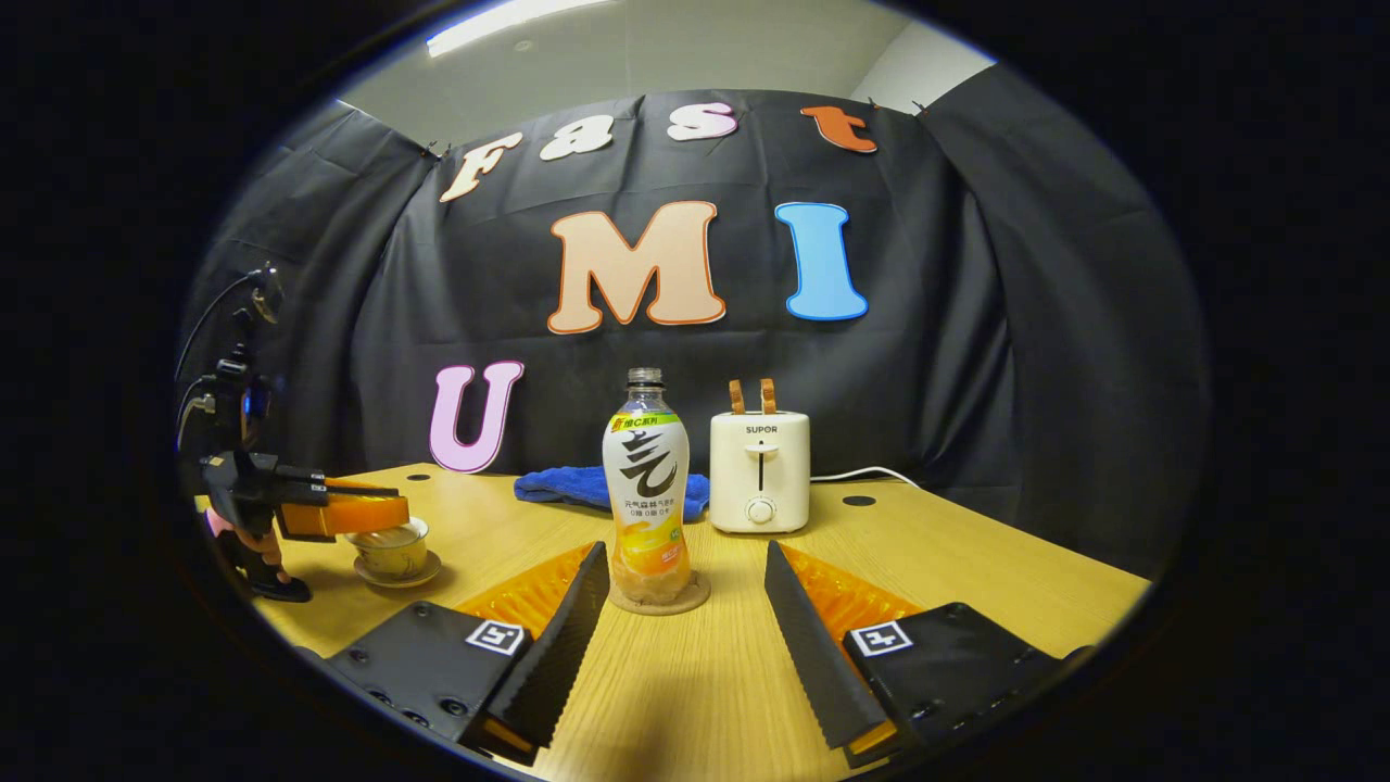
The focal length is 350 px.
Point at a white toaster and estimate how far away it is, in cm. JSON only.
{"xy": [760, 443], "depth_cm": 41.0}
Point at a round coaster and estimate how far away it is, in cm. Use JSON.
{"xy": [692, 595], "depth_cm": 26.1}
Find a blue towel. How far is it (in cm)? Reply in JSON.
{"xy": [561, 484], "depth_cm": 53.5}
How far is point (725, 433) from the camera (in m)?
0.425
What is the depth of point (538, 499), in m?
0.554
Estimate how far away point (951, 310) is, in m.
0.697
